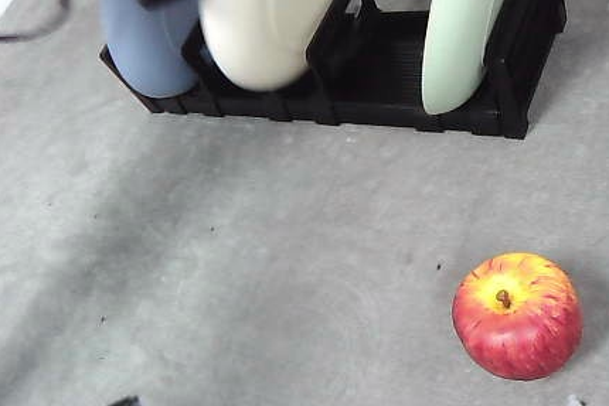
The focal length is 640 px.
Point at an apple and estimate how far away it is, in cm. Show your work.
Position in the image: (516, 316)
Edge pixels: (490, 259), (548, 375)
Size in the image = √((548 - 490)² + (375 - 259)²) = 130 px
Physical size ≈ 7.5 cm
Depth = focal length × physical size / size in the image = 640 × 7.5 / 130 = 36.9 cm
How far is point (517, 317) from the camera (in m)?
0.349
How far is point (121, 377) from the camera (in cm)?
52.0
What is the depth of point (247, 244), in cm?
53.6
